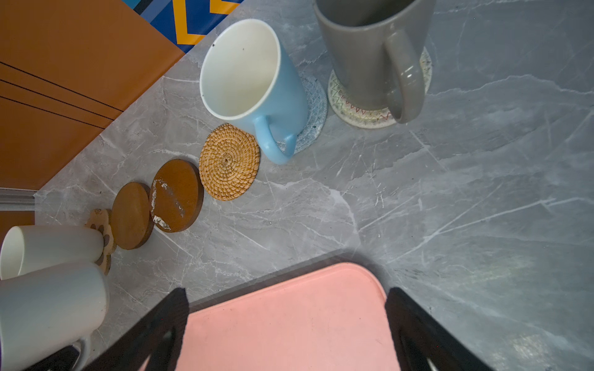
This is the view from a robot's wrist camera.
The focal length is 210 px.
depth reading for the whitish round at pixel (x=356, y=114) ... 23.5 centimetres.
depth of the knitted round at pixel (x=313, y=103) ... 25.8 centimetres.
pixel (x=343, y=265) farther than the grey mug at pixel (x=363, y=58) by ... 6.6 centimetres.
